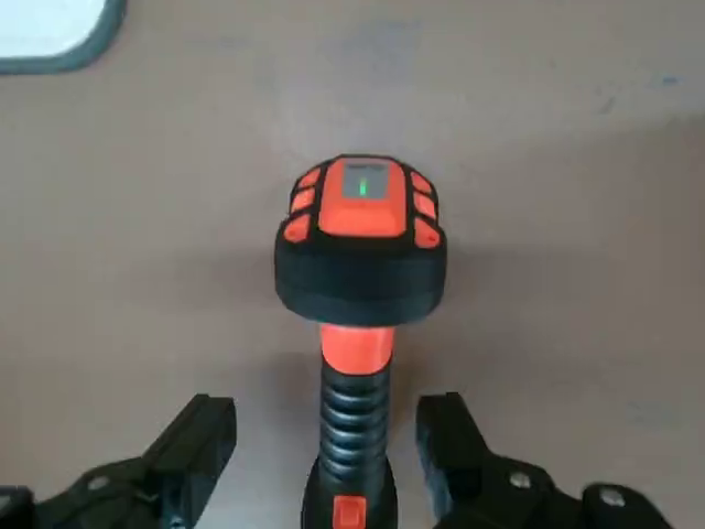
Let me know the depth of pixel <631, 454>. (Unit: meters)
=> 0.257 m.
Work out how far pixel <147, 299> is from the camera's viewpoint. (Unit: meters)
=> 0.249 m.
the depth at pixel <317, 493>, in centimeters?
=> 19.6 cm.
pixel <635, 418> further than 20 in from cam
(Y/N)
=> N.
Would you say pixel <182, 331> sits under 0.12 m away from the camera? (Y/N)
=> N.
